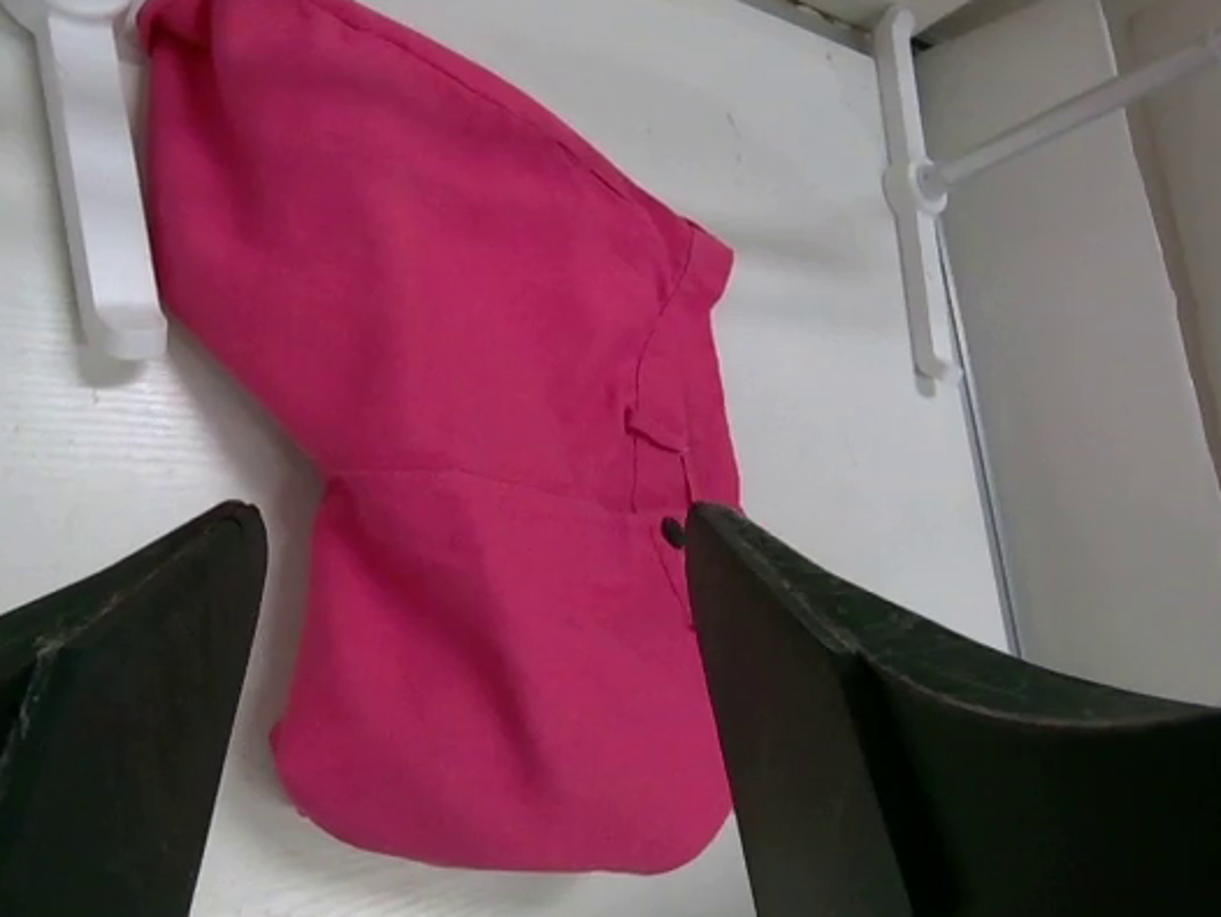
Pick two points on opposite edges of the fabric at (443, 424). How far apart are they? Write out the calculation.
Physical span ~ 40.4 cm
Opposite edges: (432, 43), (457, 864)
Apparent span = sqrt((457 - 432)**2 + (864 - 43)**2) = 821 px
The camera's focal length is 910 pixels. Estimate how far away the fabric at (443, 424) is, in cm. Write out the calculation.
Depth = focal length * physical span / apparent span = 910 * 40.4 / 821 = 44.8 cm
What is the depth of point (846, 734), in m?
0.082
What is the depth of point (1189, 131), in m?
0.827
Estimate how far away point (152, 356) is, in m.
0.405
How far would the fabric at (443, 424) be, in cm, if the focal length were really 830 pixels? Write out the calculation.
Depth = focal length * physical span / apparent span = 830 * 40.4 / 821 = 40.8 cm
